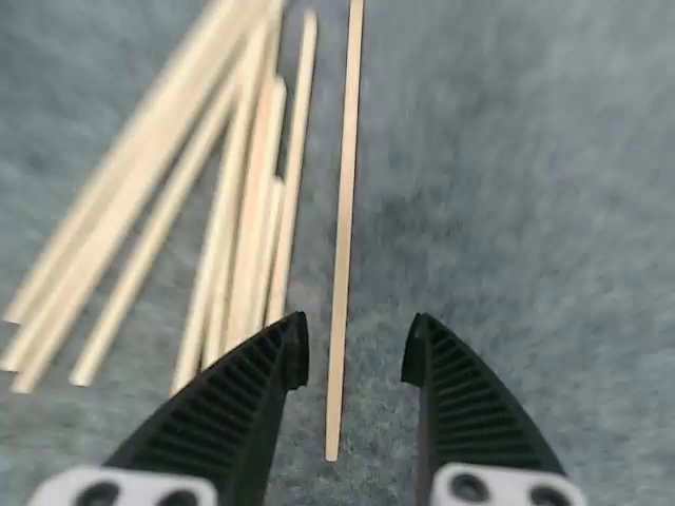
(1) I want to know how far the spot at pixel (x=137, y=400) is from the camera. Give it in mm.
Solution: About 184 millimetres
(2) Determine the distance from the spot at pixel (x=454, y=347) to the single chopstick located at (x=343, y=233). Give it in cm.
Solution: About 9.5 centimetres
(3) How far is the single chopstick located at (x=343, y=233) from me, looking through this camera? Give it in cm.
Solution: About 20.2 centimetres
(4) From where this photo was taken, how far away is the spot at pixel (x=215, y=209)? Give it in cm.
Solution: About 19.4 centimetres
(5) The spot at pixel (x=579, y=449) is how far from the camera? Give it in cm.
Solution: About 21.2 centimetres
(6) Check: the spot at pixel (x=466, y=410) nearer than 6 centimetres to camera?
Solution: No
